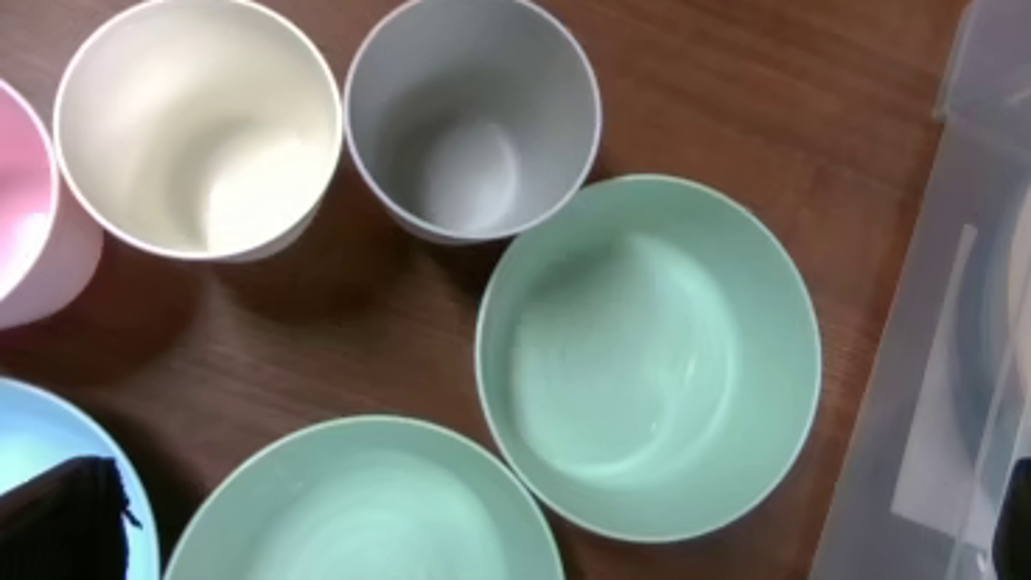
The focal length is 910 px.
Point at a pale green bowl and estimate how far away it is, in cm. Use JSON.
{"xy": [362, 572], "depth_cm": 30.9}
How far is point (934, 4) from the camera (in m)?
0.409
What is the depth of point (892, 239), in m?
0.377
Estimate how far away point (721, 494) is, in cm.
30.4
